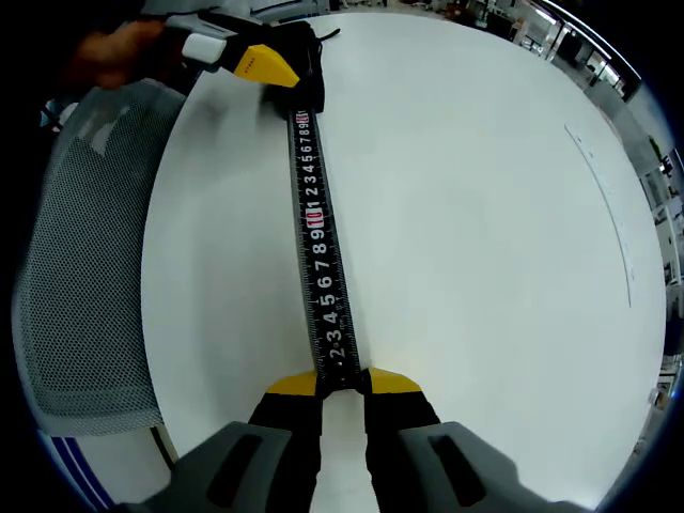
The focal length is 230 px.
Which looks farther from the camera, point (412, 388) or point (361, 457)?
point (361, 457)

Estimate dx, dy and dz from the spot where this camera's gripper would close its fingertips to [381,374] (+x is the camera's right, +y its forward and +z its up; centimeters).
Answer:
(1.3, -2.7, 0.9)

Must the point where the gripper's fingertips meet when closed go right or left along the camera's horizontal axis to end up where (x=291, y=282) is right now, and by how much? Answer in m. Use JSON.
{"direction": "left", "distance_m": 0.038}

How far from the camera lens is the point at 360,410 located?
120 millimetres

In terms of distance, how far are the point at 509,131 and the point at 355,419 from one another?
0.30 m

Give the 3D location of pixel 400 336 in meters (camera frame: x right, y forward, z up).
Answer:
(0.034, 0.131, -0.044)

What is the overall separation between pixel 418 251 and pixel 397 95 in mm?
166

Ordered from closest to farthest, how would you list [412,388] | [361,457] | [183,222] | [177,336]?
[412,388]
[361,457]
[177,336]
[183,222]

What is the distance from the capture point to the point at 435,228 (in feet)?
0.47

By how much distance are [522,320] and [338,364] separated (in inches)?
5.41

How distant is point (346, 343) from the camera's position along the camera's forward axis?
0.375 feet

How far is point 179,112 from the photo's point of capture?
0.20m

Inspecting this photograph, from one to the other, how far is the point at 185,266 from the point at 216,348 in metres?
0.07

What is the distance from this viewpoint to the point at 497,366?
0.399 ft

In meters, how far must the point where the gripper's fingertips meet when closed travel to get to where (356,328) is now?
0.02

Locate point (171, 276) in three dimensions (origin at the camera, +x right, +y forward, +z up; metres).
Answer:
(-0.143, 0.146, -0.010)

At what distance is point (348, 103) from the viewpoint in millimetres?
176

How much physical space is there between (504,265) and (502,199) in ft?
0.19

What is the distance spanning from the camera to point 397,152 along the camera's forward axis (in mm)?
160

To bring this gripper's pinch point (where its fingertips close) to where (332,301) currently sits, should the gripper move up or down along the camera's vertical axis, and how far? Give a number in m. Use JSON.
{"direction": "up", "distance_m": 0.041}

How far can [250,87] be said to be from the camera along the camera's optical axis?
19.6cm

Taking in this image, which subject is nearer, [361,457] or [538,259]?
[361,457]

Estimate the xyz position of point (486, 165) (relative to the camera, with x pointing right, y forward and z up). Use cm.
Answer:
(12.4, 15.6, 8.7)

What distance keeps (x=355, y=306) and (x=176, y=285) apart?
0.14 meters

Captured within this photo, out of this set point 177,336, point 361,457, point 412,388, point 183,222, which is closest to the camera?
point 412,388

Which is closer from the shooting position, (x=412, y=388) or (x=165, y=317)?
(x=412, y=388)

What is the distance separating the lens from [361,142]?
0.16m
